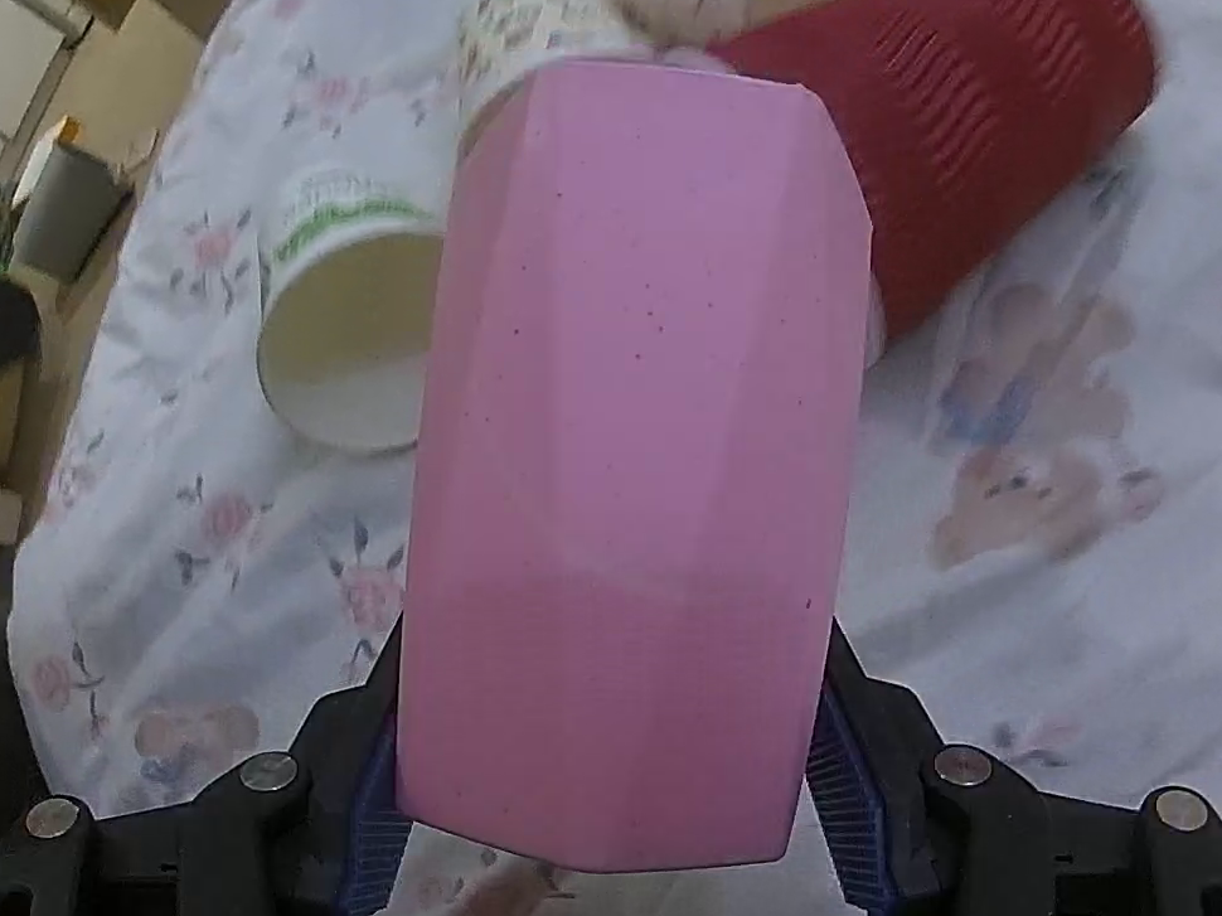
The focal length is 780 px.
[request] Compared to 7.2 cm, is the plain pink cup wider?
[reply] No.
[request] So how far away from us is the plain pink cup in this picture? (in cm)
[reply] 8
